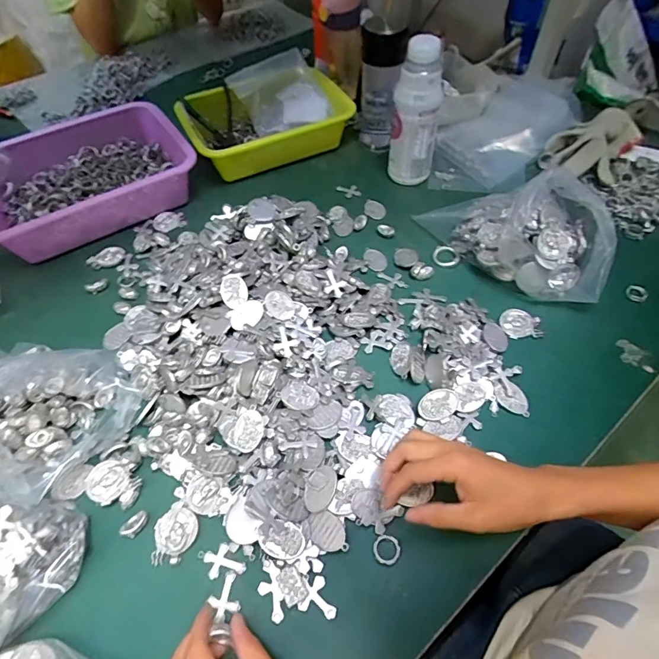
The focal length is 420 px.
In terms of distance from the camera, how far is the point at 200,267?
55.5 cm

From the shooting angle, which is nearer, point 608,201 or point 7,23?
point 608,201

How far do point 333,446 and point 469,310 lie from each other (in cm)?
24.0

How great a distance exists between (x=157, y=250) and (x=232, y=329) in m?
0.209

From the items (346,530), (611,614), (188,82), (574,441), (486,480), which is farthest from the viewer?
(188,82)

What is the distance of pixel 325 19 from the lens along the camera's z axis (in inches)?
28.54

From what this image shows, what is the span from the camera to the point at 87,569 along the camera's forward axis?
0.376 meters

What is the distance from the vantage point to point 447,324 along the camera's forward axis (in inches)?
19.37

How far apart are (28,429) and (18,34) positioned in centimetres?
157.1

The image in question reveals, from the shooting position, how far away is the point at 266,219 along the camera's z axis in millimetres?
602

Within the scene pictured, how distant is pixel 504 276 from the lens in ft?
1.794

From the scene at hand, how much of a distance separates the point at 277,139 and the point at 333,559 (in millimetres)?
549

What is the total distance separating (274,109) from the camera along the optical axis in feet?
2.446

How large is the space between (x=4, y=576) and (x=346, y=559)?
0.892 feet

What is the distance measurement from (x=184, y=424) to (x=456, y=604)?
30.5cm

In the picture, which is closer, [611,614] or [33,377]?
[611,614]

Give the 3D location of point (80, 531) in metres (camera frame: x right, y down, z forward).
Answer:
(-0.221, 0.180, 0.372)

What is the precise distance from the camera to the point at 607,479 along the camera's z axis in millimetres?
335

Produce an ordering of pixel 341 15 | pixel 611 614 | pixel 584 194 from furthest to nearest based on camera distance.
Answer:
pixel 341 15 → pixel 584 194 → pixel 611 614

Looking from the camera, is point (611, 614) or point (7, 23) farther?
point (7, 23)

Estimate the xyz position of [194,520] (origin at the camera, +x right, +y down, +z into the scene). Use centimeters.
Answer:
(-12.6, 17.8, 39.0)

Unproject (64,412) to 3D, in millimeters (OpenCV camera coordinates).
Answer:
(-283, 88, 448)

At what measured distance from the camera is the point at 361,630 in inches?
13.55
